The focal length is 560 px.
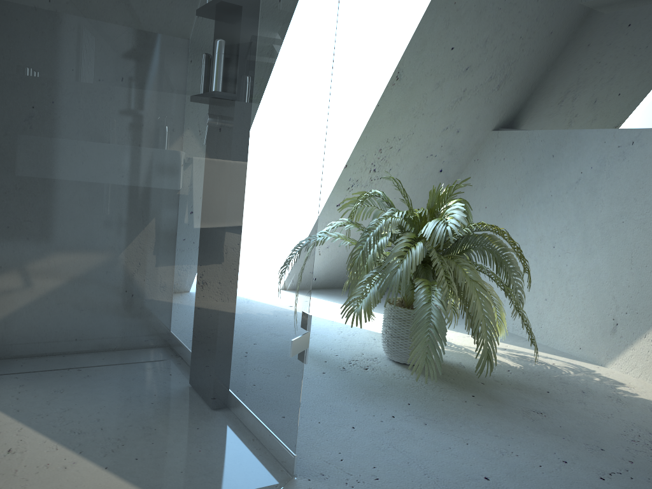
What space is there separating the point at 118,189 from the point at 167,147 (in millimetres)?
124

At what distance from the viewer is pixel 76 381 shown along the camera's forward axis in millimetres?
800

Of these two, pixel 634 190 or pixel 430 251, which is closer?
pixel 430 251

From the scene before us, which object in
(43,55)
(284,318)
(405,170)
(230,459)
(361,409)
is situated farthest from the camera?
(405,170)

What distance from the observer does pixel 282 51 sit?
1.20 m

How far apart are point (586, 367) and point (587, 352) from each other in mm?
145

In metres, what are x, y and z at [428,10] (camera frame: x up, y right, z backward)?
(1.15, 0.51, -2.78)

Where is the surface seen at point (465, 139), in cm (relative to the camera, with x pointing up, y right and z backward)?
(67, 88, -359)

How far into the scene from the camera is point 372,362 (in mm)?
2635

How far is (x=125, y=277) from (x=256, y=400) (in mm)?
568

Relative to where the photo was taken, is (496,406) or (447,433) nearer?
(447,433)

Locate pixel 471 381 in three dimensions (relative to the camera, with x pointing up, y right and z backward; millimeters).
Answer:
(-609, 649, -2517)

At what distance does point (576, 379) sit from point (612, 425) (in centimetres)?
52

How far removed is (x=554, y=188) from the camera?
10.5ft

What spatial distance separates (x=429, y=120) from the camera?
3.34m

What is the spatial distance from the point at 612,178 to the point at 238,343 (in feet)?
8.07

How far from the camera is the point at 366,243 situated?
7.67 feet

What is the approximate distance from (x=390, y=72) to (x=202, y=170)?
2224mm

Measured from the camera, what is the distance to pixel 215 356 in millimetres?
1124

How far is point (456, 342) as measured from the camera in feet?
10.2

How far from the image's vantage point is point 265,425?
1.37m

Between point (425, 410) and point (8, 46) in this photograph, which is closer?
point (8, 46)

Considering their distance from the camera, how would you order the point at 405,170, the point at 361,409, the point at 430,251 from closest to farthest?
the point at 361,409, the point at 430,251, the point at 405,170
